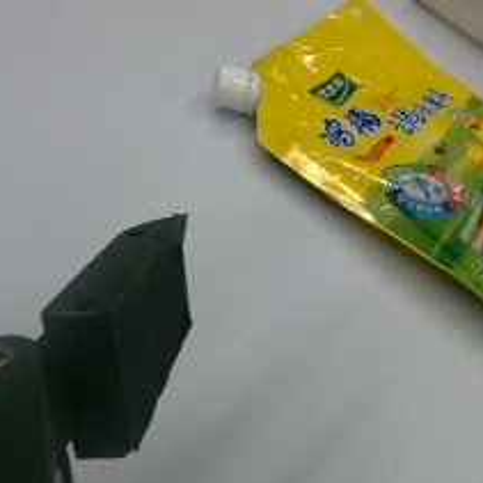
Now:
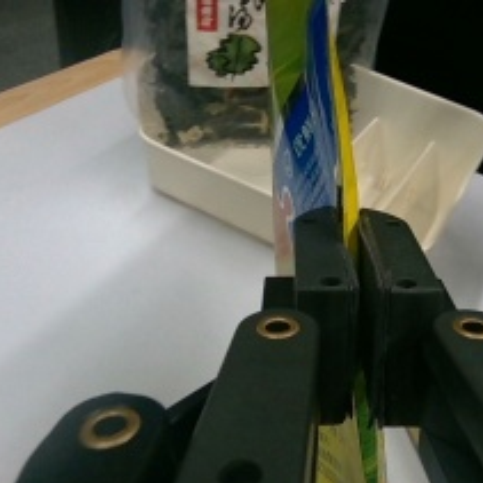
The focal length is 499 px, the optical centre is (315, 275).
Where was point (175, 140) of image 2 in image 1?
out of view
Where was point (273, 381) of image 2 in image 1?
on the gripper
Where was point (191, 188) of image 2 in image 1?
out of view
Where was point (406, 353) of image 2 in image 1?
on the gripper
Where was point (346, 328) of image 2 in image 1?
on the gripper
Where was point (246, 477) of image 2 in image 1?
on the gripper
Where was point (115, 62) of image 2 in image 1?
out of view
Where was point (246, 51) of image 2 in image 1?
out of view
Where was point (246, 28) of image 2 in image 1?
out of view
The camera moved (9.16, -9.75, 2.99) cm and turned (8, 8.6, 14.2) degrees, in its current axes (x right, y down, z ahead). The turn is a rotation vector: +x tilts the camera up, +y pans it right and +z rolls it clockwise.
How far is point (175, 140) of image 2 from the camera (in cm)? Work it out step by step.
Same point in image 1: out of view, so can't triangulate
Depth ≈ 35.9 cm
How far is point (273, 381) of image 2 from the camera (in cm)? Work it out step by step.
Same point in image 1: it moves with the camera, so can't triangulate
Depth ≈ 6.2 cm
